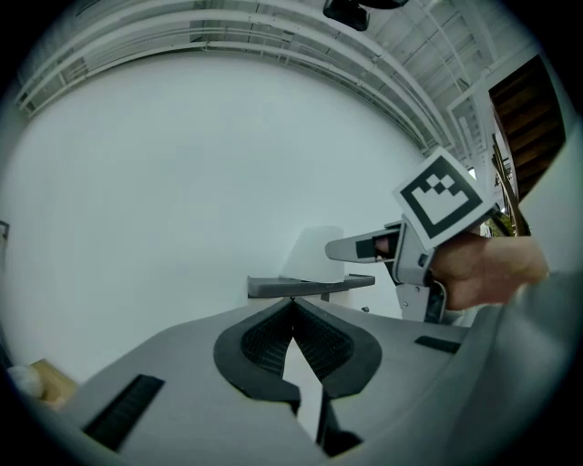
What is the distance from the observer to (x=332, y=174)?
503mm

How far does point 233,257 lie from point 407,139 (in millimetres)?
2217

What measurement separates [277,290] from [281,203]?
242 millimetres

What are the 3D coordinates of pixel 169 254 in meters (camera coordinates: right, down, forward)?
(-0.291, 0.054, 0.264)

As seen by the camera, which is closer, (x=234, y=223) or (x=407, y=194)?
(x=407, y=194)

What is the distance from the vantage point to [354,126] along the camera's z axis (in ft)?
2.339

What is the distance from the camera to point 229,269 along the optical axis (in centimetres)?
30.6

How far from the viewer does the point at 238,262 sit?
1.039ft

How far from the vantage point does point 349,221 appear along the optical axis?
0.470 meters

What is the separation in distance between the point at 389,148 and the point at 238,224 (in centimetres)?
119.2

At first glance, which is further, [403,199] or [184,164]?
[184,164]

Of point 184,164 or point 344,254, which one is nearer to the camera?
point 344,254

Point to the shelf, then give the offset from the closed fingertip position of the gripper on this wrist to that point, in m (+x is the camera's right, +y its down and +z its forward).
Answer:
[310, 286], offset (0.030, 0.059, 0.161)

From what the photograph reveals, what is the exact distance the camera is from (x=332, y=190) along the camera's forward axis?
0.479m

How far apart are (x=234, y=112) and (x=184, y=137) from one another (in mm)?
231

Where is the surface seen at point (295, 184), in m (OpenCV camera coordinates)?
(0.013, -0.153, 0.429)

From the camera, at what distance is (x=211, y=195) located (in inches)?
13.04

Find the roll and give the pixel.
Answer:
(310, 253)

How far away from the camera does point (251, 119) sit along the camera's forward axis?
44.5 cm
